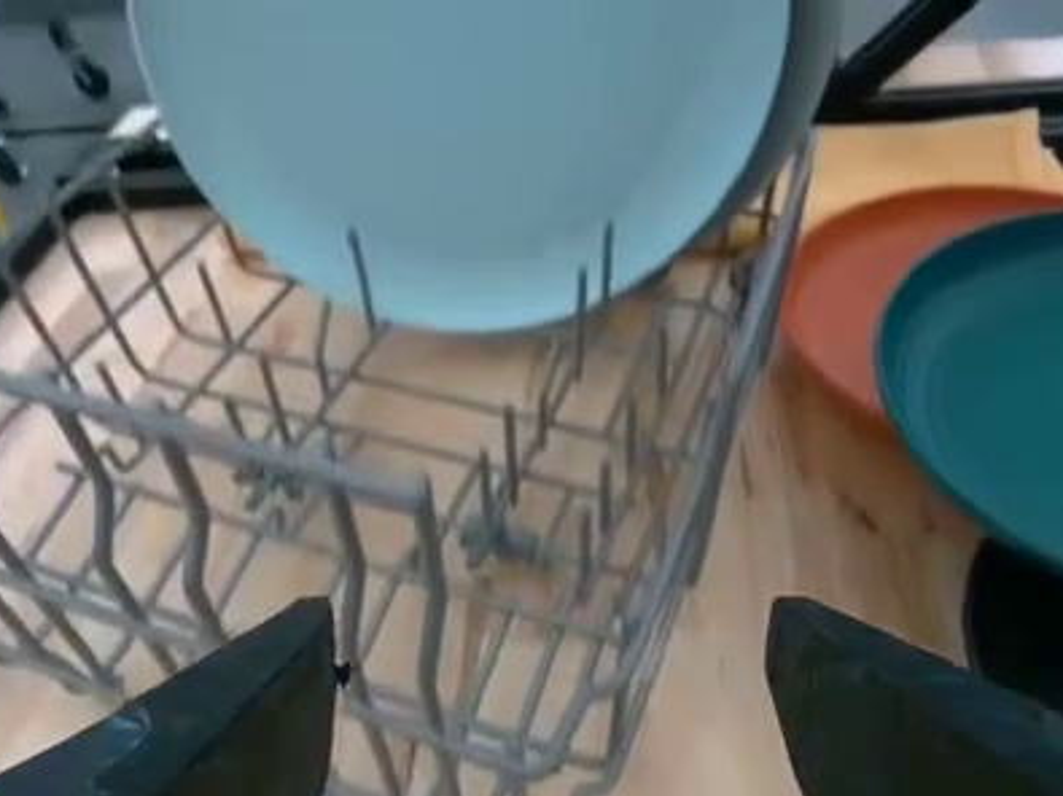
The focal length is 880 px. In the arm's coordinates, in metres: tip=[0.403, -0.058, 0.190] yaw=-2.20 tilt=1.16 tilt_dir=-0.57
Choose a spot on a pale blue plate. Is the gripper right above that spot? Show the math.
Pale blue plate: pixel (456, 135)
Where the gripper would land: below the image
Offset right in the image ≈ -0.033 m
Offset up in the image ≈ 0.325 m
Image right, in the arm's axes = (cos(yaw), sin(yaw)) = (cos(-2.20), sin(-2.20)) = (-0.589, -0.808)
Image up, in the arm's axes = (-sin(yaw), cos(yaw)) = (0.808, -0.589)
Move = offset right × image right + offset up × image up = -0.033 × (-0.589, -0.808) + 0.325 × (0.808, -0.589) = (0.282, -0.165) m
Goal = tip + move = (0.403, -0.058) + (0.282, -0.165) = (0.685, -0.223) m
Length of the move = √(0.282² + (-0.165)²) = 0.327 m
Lined up (within 0.02 m)? 0.327 ≥ 0.02, so no
